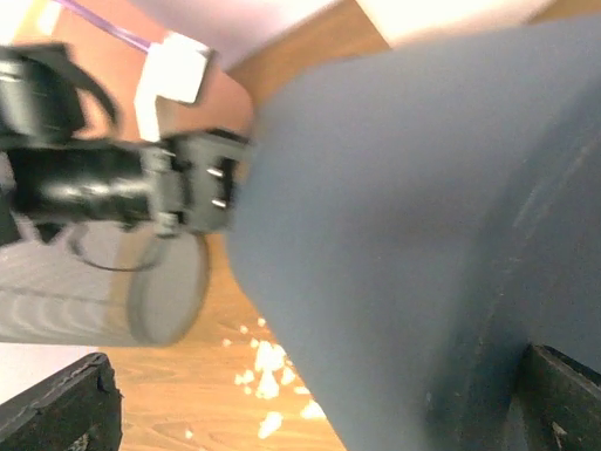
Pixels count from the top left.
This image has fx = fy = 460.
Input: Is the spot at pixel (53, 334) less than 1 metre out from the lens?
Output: yes
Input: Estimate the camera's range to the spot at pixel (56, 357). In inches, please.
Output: 31.6 inches
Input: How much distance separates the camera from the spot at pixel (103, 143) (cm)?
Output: 32.0 centimetres
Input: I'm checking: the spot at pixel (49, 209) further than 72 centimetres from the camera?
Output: no
